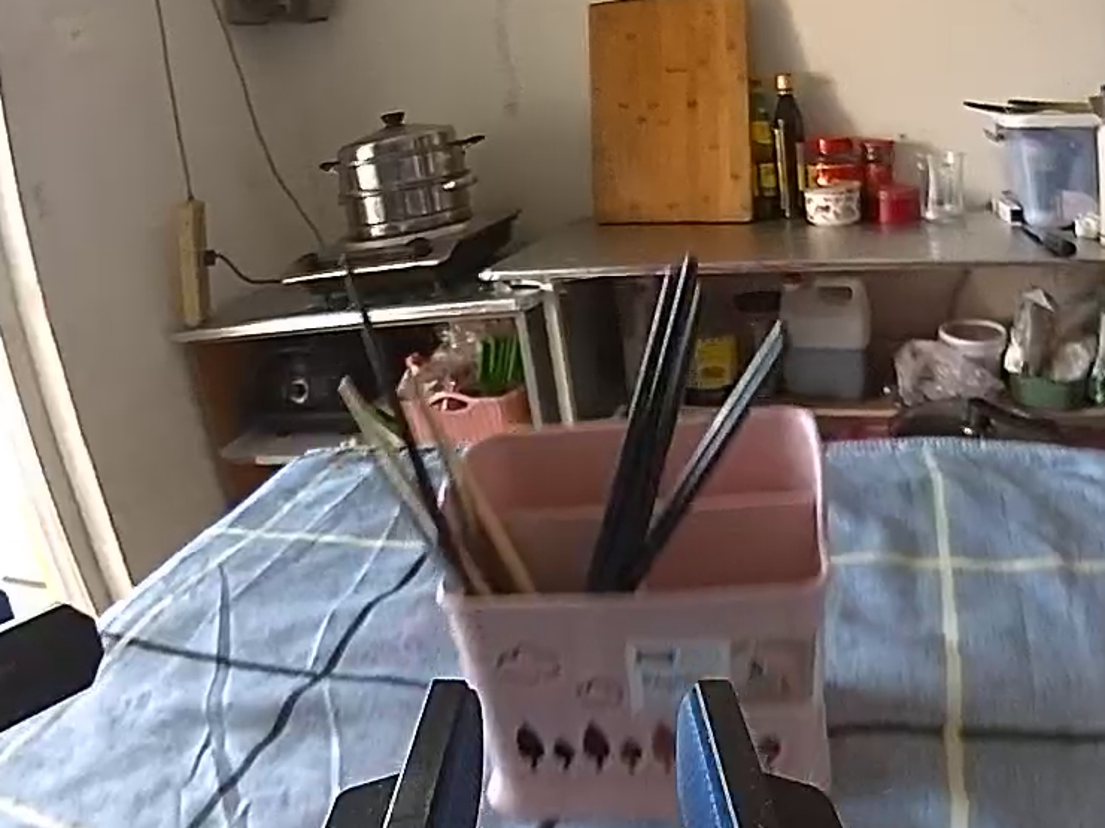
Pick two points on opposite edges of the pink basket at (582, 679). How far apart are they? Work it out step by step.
True span ≈ 13.9 cm
Opposite edges: (455, 636), (824, 602)
Span in pixels = √((824 − 455)² + (636 − 602)²) = 371 px
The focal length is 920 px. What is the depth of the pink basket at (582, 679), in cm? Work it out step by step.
Depth = focal length × true span / span in pixels = 920 × 13.9 / 371 = 34.5 cm
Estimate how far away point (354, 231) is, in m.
1.610
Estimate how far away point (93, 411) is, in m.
1.458
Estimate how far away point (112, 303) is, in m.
1.470
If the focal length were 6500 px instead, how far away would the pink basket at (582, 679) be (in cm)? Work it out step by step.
Depth = focal length × true span / span in pixels = 6500 × 13.9 / 371 = 243.5 cm
